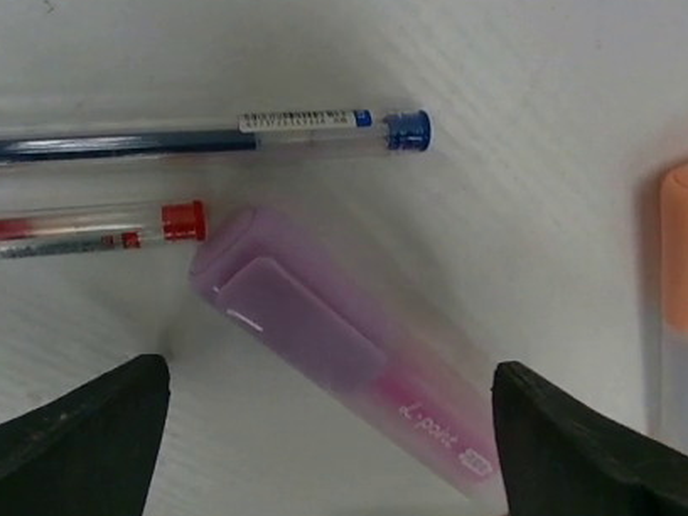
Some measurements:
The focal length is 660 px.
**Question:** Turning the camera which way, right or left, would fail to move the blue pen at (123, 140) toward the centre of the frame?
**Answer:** Right

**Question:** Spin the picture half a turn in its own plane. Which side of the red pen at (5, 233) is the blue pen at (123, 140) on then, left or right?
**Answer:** Left

